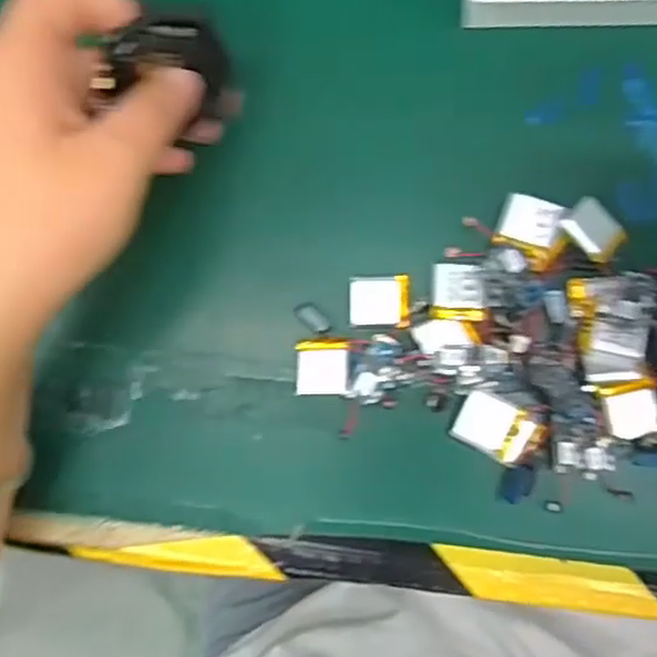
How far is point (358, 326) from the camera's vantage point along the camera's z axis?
298 mm

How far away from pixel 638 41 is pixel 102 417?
27.2cm

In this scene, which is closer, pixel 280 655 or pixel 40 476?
pixel 40 476

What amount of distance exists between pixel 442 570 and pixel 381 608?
0.111 metres

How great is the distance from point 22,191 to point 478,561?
21.6 centimetres

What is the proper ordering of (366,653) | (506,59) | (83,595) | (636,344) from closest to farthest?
(636,344) < (506,59) < (366,653) < (83,595)

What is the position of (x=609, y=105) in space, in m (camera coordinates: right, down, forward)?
(0.116, -0.092, 0.299)

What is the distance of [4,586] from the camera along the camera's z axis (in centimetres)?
105.5

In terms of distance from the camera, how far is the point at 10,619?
1.055 meters

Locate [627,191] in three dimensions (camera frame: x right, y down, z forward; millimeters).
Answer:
(122, -56, 295)

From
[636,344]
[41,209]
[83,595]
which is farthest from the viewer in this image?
[83,595]

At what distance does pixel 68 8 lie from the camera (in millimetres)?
241

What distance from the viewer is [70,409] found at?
0.310 meters

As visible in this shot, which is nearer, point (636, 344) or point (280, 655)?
point (636, 344)

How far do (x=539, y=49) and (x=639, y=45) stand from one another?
0.131ft

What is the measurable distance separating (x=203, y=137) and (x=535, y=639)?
28.9 centimetres

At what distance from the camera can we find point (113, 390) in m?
0.310

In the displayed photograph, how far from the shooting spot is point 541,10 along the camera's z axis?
0.302 meters

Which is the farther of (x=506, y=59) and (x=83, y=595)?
(x=83, y=595)

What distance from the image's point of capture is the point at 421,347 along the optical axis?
0.960 ft

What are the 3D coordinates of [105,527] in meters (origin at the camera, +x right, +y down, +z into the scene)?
(-0.092, 0.082, 0.304)

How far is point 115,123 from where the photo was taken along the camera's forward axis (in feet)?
0.767

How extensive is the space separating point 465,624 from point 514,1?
295 millimetres
